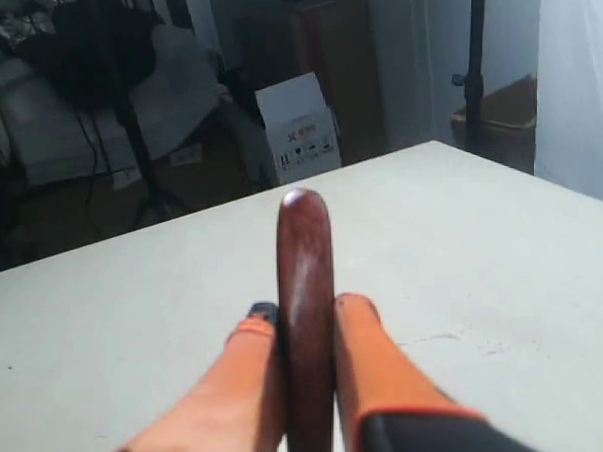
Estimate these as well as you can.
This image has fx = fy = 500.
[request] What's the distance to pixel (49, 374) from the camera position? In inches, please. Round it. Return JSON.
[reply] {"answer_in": 16}
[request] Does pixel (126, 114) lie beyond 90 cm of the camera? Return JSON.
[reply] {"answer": true}
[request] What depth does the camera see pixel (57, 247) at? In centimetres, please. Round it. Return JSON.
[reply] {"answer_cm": 149}
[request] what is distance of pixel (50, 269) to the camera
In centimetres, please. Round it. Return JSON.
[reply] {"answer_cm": 57}
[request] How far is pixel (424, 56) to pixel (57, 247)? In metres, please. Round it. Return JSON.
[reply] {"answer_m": 1.20}
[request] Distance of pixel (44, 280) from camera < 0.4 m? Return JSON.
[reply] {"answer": false}
